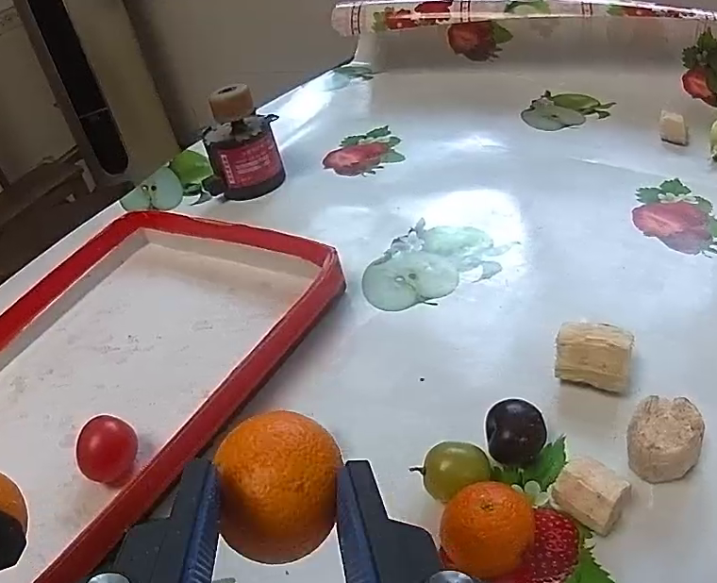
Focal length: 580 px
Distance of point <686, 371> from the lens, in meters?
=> 0.256 meters
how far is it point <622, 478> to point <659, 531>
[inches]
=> 1.2 inches
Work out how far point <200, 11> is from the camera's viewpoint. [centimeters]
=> 180.1 centimeters
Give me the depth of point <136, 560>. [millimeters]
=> 79 millimeters
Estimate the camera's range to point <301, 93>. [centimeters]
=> 60.6 centimeters
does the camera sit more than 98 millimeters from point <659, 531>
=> Yes
